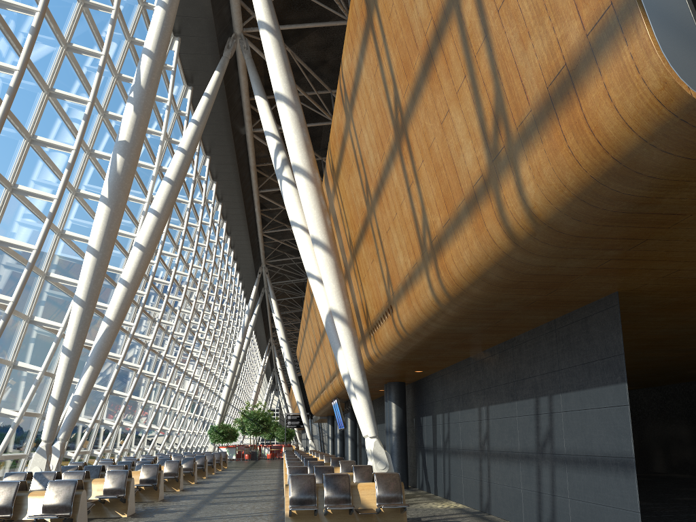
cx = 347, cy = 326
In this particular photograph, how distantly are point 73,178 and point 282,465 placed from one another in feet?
73.4

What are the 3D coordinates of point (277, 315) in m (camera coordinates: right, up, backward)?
(-5.36, 0.84, -45.62)

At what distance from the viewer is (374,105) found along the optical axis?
8.67 meters

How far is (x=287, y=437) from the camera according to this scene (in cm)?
5461

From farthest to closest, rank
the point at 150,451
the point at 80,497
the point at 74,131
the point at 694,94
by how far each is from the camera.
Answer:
the point at 150,451, the point at 74,131, the point at 80,497, the point at 694,94

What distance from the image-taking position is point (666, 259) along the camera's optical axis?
5.67 metres

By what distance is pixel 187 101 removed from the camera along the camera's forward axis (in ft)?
73.5

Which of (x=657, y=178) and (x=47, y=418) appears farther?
(x=47, y=418)

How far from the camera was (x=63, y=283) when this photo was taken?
1449 cm

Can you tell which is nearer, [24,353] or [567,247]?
[567,247]

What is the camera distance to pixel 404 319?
10026 mm

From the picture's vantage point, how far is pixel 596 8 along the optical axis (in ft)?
11.8

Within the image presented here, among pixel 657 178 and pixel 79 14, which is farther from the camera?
pixel 79 14

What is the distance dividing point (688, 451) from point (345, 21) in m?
19.2

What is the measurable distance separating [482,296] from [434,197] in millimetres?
1305

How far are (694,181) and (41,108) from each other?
12.6m

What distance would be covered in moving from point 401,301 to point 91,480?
7.08m

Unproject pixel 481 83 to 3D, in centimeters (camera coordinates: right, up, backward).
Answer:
(117, 213, -526)

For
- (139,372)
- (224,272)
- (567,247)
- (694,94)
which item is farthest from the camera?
(224,272)

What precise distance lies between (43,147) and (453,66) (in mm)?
10646

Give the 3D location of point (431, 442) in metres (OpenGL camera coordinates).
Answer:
(2.16, -3.00, -15.41)

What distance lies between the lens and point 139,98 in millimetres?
13137

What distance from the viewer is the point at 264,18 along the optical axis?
44.0 feet
